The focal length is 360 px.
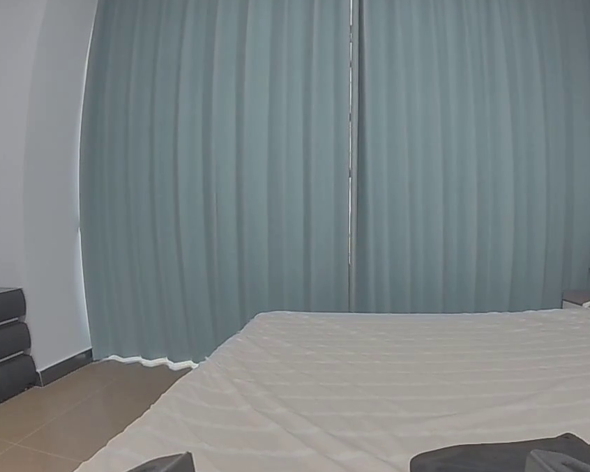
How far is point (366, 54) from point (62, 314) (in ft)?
7.551

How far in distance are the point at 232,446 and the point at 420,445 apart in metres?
0.325

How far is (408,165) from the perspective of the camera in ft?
6.182

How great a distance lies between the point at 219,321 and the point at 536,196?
197.0 centimetres

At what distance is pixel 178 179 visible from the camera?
209.4 centimetres

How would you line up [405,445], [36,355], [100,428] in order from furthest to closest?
[36,355]
[100,428]
[405,445]

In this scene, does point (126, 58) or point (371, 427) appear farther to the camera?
point (126, 58)

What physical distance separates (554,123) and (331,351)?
183.6cm

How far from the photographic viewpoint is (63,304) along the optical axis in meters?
2.012

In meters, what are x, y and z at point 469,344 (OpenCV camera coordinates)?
(0.567, 0.352, 1.061)

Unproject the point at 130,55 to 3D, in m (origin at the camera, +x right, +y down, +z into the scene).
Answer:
(-1.062, -1.147, 2.147)

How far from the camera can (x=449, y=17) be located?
184.0cm

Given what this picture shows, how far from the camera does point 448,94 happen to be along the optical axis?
184.2 centimetres

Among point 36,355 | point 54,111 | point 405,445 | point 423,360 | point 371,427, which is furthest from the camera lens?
point 54,111

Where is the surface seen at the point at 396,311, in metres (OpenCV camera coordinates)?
(0.551, 0.412, 1.895)

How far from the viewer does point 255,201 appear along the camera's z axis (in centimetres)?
202.6

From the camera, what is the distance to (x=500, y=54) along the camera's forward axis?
70.20 inches

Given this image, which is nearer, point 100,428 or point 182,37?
point 100,428

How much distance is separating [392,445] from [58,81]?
8.315ft

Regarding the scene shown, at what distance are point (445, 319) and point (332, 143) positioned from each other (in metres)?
1.094

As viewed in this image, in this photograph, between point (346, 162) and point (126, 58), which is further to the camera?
point (126, 58)

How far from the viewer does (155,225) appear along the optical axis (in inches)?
83.55

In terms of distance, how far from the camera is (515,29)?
176.2cm
